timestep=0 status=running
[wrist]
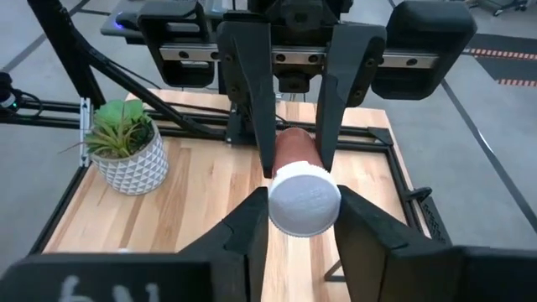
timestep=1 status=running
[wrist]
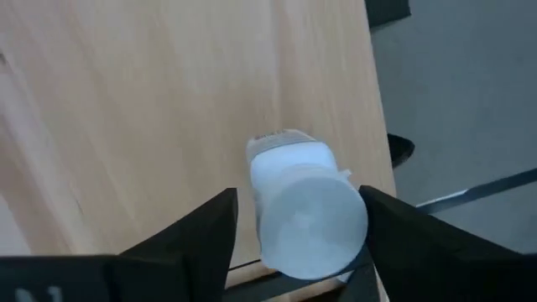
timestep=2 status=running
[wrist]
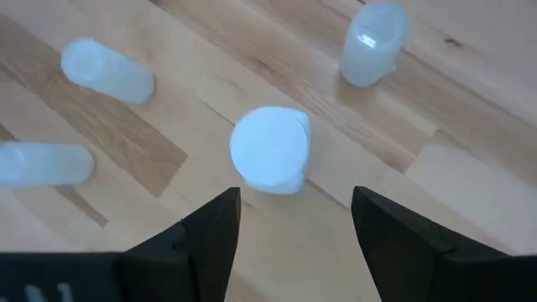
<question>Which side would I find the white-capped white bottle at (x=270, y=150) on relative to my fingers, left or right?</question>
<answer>The white-capped white bottle at (x=270, y=150)? left.</answer>
